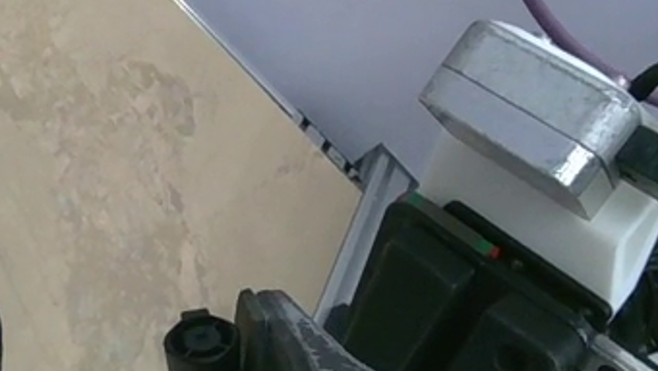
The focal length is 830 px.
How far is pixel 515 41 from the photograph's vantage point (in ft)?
0.64

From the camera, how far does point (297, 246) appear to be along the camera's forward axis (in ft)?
2.24

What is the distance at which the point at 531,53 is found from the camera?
0.19 meters

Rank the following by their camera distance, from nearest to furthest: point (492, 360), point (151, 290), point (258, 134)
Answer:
point (492, 360) < point (151, 290) < point (258, 134)

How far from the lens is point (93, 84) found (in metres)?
0.59

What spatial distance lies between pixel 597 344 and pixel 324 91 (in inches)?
23.15

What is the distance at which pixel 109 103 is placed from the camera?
23.57 inches

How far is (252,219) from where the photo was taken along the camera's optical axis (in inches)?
25.85

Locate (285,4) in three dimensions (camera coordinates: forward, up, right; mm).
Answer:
(746, 162, -41)

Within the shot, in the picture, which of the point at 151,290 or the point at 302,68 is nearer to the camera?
the point at 151,290

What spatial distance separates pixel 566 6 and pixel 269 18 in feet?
0.81

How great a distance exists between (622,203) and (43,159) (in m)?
0.41

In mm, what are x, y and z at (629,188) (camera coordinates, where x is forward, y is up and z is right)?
(209, -1, 68)

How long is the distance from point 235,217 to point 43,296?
0.623 feet

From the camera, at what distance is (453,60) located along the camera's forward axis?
7.78 inches

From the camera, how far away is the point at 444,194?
0.23 m

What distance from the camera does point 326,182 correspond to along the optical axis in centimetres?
75.1

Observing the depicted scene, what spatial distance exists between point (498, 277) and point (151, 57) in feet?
1.60

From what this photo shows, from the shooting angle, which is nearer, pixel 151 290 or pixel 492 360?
pixel 492 360

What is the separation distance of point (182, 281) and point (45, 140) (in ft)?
0.45

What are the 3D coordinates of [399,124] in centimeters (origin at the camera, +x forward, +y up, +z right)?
(79.4, 5.7, 6.1)

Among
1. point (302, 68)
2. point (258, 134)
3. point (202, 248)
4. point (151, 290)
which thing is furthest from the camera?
point (302, 68)

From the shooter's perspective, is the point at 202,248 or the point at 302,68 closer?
the point at 202,248
